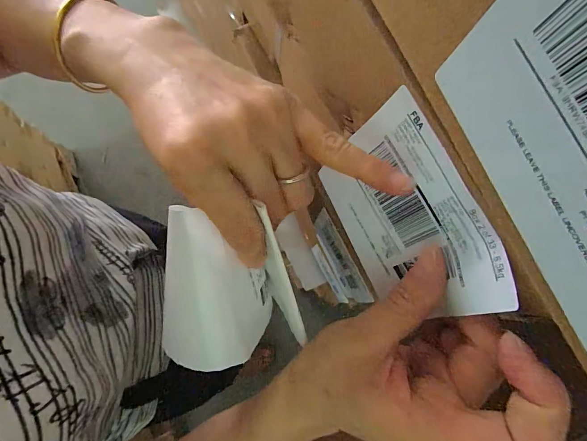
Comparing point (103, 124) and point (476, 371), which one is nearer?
point (476, 371)

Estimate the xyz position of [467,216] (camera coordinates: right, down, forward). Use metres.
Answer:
(0.071, -0.002, 0.137)

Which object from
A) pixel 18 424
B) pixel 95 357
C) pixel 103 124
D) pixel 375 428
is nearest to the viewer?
pixel 375 428

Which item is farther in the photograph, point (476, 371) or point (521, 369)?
point (476, 371)

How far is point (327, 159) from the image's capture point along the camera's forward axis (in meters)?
0.153

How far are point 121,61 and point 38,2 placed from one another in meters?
0.111

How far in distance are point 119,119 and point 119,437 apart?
1721 millimetres

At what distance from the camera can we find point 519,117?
92 millimetres

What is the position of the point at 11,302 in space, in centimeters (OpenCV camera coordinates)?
(-17.5, 5.1, 21.0)

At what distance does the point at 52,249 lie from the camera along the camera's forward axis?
25.9 cm

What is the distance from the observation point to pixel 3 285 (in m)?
0.208

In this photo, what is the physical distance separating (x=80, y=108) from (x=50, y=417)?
1894 millimetres

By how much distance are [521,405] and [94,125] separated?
2027mm

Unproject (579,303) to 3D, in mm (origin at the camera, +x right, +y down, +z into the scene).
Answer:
(85, 25, 101)

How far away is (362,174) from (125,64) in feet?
0.435

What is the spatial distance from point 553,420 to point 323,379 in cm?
9.0

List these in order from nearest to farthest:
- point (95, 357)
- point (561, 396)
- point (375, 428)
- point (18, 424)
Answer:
1. point (561, 396)
2. point (375, 428)
3. point (18, 424)
4. point (95, 357)

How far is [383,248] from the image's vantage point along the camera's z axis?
7.02 inches

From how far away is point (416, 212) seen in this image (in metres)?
0.160

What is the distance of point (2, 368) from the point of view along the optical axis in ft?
0.627

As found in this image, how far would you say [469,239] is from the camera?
141 millimetres

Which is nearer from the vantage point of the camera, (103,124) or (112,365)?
(112,365)

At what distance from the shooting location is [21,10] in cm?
22.1
